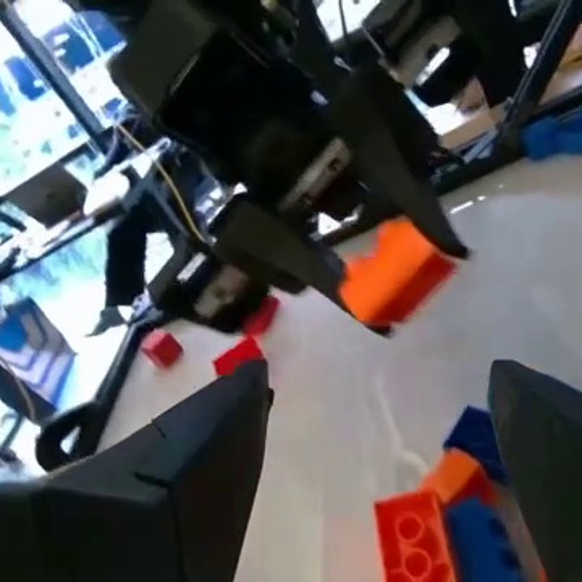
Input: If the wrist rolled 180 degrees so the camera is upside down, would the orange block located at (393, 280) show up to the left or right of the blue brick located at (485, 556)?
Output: Right.
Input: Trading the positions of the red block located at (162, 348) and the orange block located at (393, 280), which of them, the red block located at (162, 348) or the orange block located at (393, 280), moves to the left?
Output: The orange block.
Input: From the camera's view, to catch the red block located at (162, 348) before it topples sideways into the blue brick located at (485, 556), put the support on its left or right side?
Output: Right.
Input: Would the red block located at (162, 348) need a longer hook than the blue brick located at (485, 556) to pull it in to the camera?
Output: Yes.
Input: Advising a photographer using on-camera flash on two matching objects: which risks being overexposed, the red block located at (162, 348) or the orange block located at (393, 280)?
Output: The orange block.
